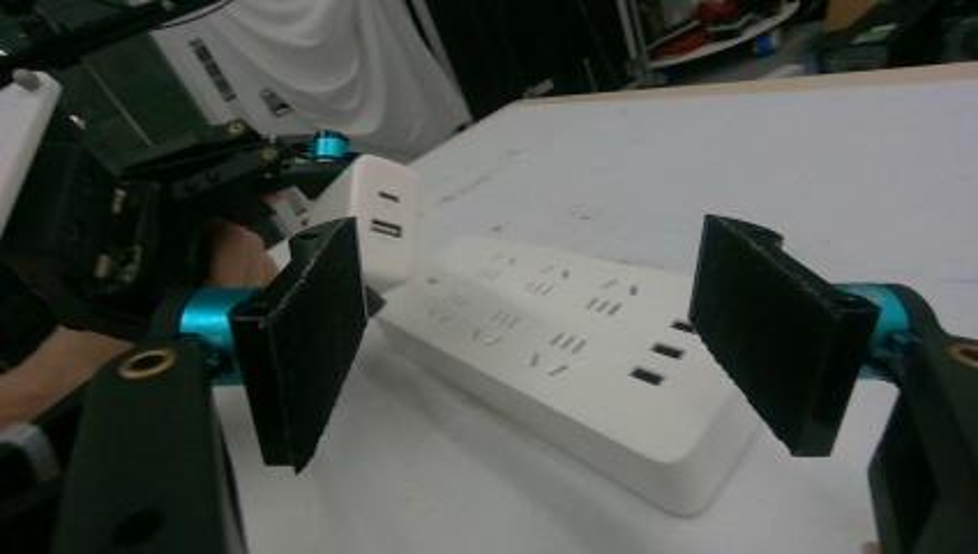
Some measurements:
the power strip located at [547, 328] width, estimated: 8.8 cm
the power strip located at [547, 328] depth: 22.6 cm
